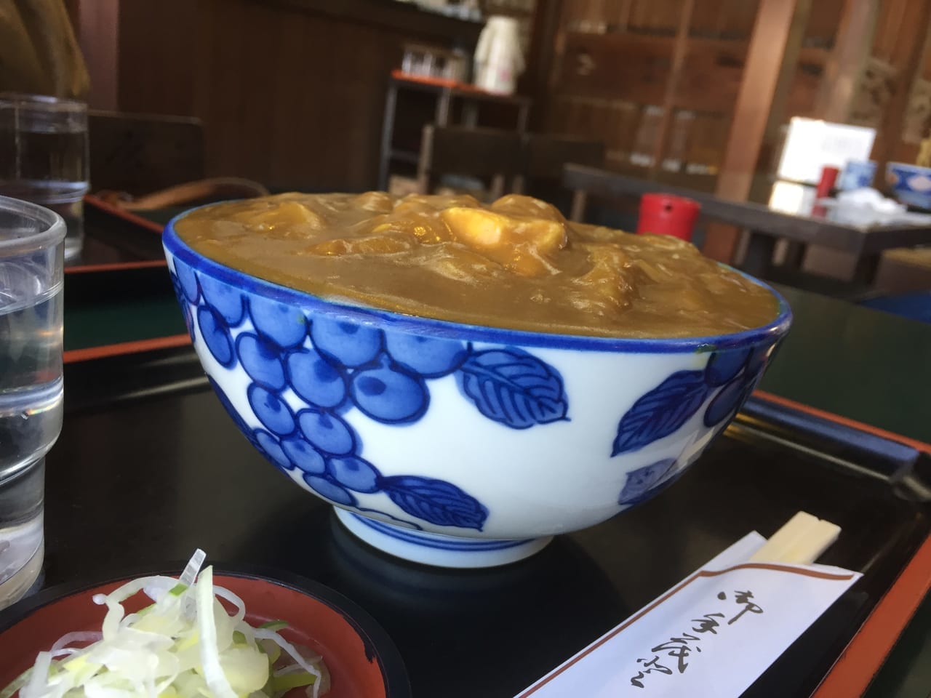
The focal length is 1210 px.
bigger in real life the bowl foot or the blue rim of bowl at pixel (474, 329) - The blue rim of bowl.
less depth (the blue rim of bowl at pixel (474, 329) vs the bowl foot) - The blue rim of bowl.
